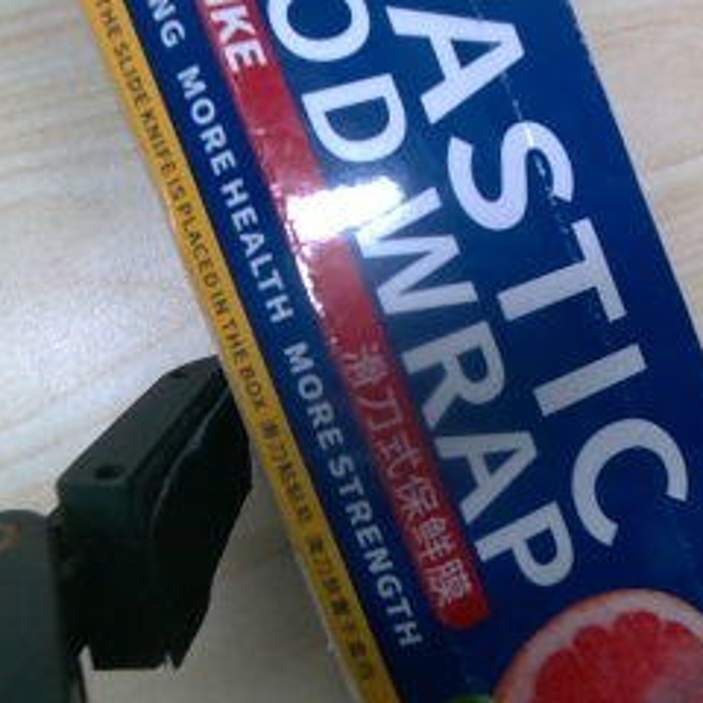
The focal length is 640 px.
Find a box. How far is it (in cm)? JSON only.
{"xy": [382, 150], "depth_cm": 6.3}
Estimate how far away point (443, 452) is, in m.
0.063
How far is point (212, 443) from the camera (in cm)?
7.9
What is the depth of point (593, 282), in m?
0.068
